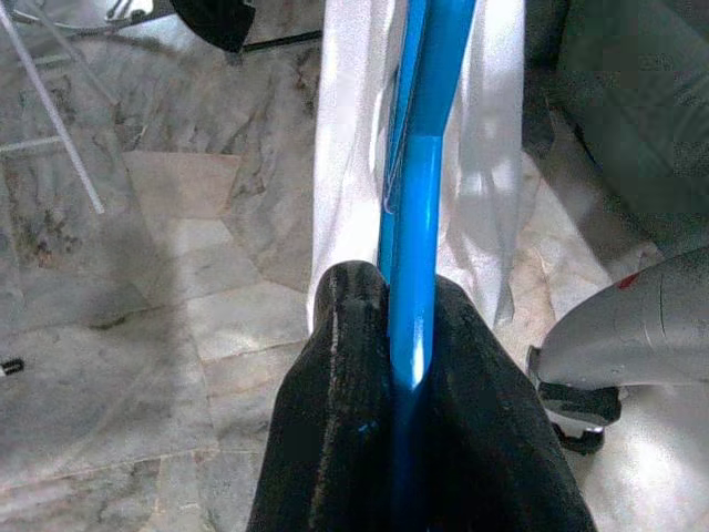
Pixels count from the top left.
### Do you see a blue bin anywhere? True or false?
false

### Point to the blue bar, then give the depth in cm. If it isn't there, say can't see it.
(414,267), 6.9 centimeters

